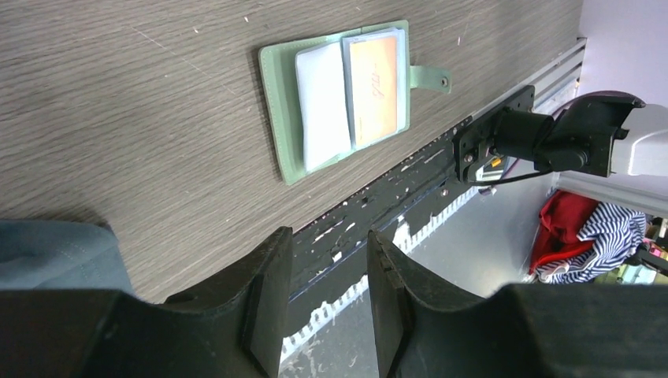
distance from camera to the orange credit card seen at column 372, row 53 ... 28.0 cm.
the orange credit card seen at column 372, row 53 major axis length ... 8.6 cm.
